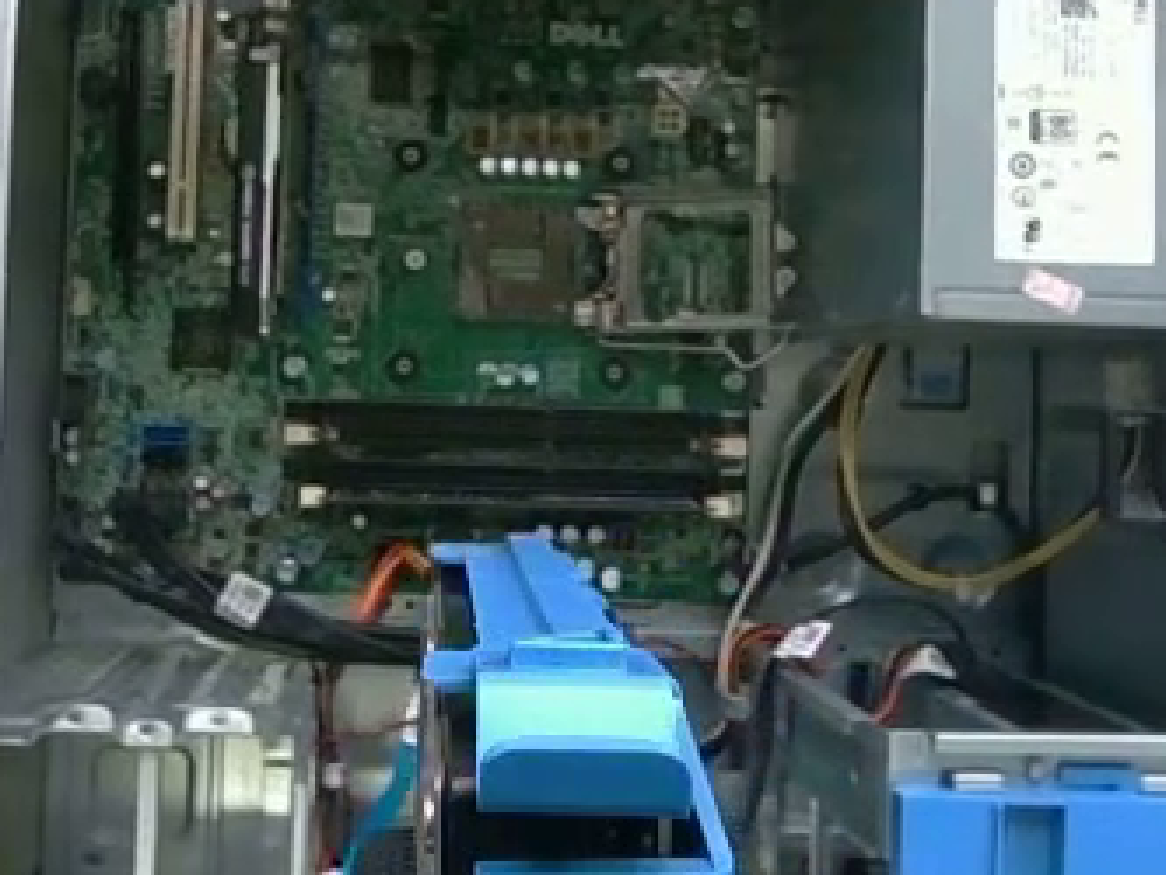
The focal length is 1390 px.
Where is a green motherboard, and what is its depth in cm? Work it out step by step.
Pixel: (428, 257)
Endpoints: (72, 237), (775, 268)
Size in the image = sqrt((775 - 72)^2 + (268 - 237)^2) = 704 px
Actual size ≈ 24.5 cm
Depth = focal length * actual size / size in the image = 1390 * 24.5 / 704 = 48.4 cm
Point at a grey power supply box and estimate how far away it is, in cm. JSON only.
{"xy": [1010, 124], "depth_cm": 36.0}
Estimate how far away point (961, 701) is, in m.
0.417
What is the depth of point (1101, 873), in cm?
34.2
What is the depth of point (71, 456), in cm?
47.7
